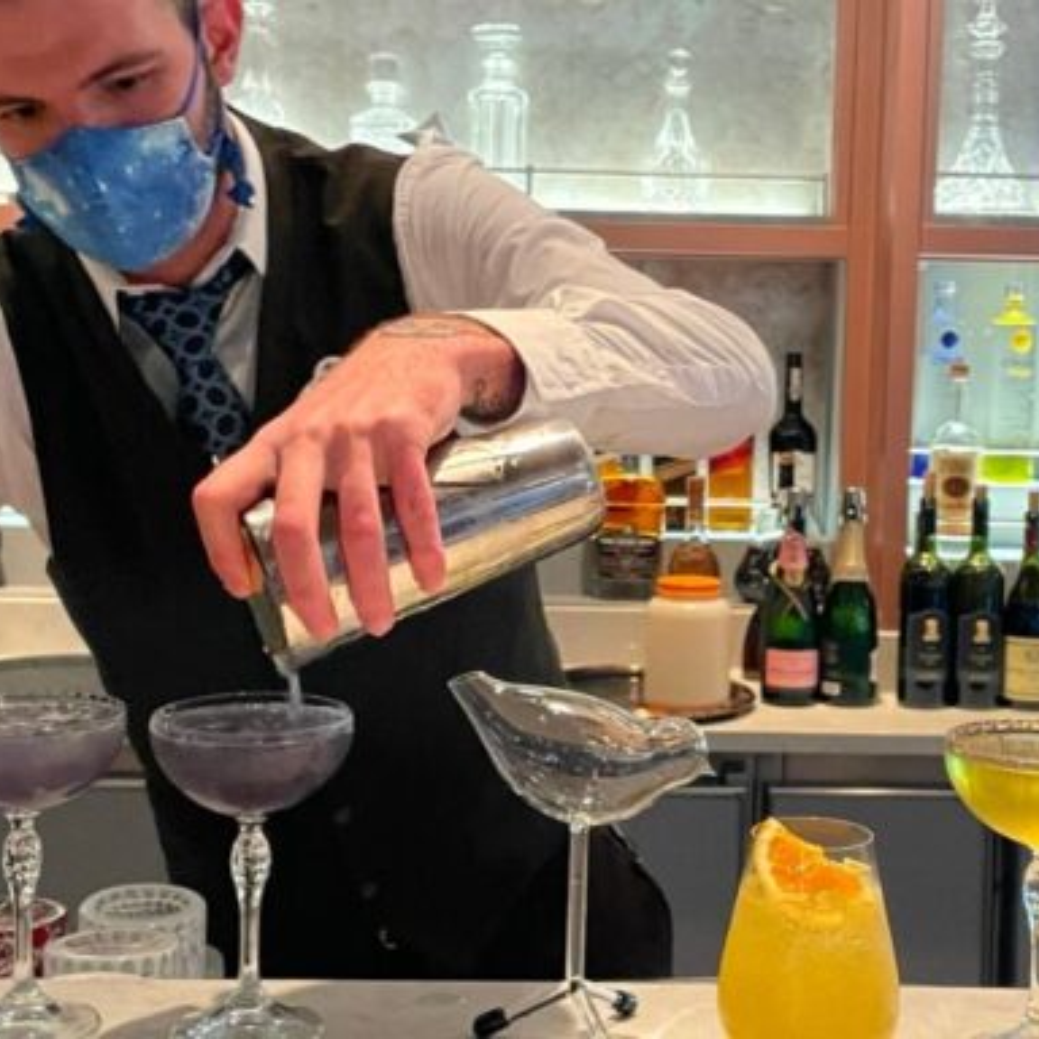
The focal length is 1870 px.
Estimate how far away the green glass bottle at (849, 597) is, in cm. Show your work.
Edge pixels: (850, 488), (850, 707)
Real size ≈ 32.8 cm
Size in the image = 707 − 488 = 219 px
Depth = focal length × real size / size in the image = 1870 × 32.8 / 219 = 280.1 cm
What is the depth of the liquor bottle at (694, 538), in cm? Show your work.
Edge pixels: (700, 475), (683, 578)
Real size ≈ 16.5 cm
Size in the image = √((700 − 683)² + (578 − 475)²) = 104 px
Depth = focal length × real size / size in the image = 1870 × 16.5 / 104 = 296.7 cm
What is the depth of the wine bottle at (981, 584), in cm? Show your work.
Edge pixels: (978, 488), (976, 708)
Real size ≈ 32.8 cm
Size in the image = √((978 − 976)² + (708 − 488)²) = 220 px
Depth = focal length × real size / size in the image = 1870 × 32.8 / 220 = 278.8 cm
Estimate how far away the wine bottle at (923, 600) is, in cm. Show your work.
Edge pixels: (924, 495), (923, 708)
Real size ≈ 31.6 cm
Size in the image = √((924 − 923)² + (708 − 495)²) = 213 px
Depth = focal length × real size / size in the image = 1870 × 31.6 / 213 = 277.4 cm
